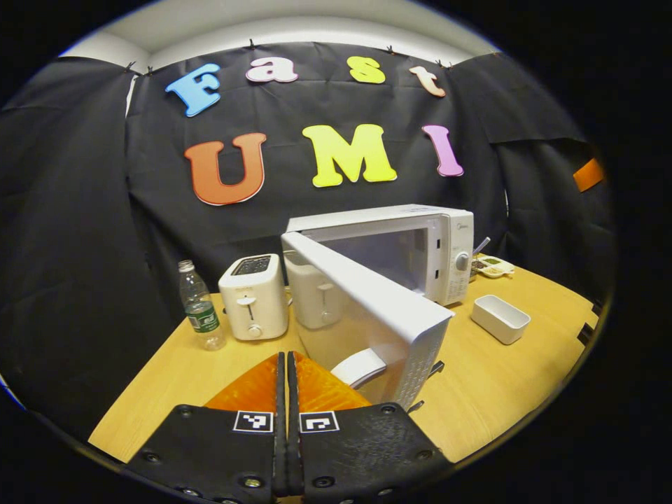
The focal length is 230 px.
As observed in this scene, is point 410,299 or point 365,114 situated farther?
point 365,114

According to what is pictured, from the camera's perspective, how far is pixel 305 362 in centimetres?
12.2

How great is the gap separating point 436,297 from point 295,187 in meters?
0.61

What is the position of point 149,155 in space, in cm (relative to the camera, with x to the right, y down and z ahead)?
(-68.4, -44.0, 55.3)

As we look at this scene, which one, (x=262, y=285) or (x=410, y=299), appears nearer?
(x=410, y=299)

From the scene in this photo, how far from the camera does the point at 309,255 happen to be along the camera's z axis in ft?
0.76

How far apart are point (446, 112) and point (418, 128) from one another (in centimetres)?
25.4

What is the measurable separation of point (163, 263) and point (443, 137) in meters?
1.35

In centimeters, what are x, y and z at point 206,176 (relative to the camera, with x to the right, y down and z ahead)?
(-44.6, -31.4, 65.3)

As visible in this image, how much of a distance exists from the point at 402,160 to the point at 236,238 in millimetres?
753

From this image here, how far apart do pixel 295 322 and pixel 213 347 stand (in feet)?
0.64

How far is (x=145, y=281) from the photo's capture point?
23.36 inches

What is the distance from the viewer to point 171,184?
0.61m

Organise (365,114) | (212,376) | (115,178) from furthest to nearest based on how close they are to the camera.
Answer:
(365,114) > (115,178) > (212,376)

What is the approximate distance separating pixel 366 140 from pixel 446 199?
0.45 m

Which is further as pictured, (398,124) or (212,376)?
(398,124)

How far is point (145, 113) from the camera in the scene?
0.49 m

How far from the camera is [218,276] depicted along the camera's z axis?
0.73 m

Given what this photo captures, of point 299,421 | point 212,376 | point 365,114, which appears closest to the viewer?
point 299,421

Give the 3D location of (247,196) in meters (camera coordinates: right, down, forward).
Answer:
(-0.302, -0.224, 0.714)

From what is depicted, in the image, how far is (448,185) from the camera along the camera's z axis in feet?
2.91

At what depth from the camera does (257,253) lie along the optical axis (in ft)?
2.47

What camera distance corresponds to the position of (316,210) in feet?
2.61
